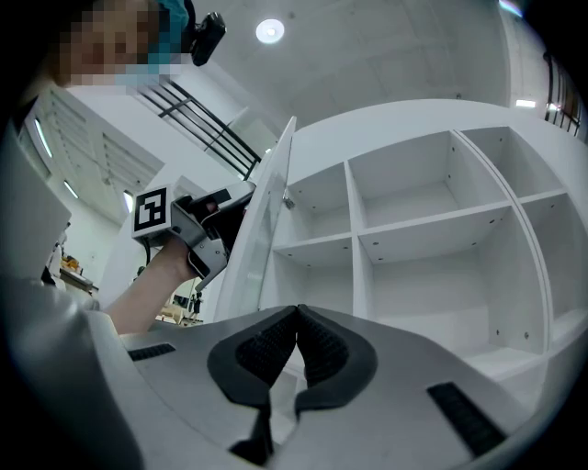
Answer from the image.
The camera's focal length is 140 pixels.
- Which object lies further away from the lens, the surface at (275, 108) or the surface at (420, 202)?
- The surface at (275, 108), I'd say.
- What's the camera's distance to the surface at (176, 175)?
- Its depth is about 1142 mm.
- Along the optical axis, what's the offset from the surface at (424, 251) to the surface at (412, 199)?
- It's 147 mm deeper.
